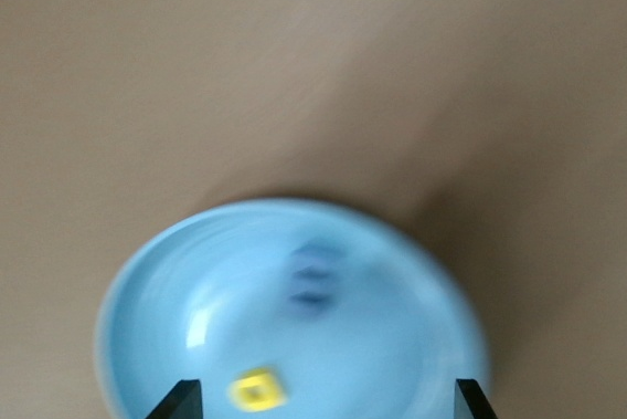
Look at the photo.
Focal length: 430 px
depth reading for the blue plate located at (153, 289) = 22.5 centimetres
width (the yellow looped letter located at (257, 389)) = 3.2 centimetres
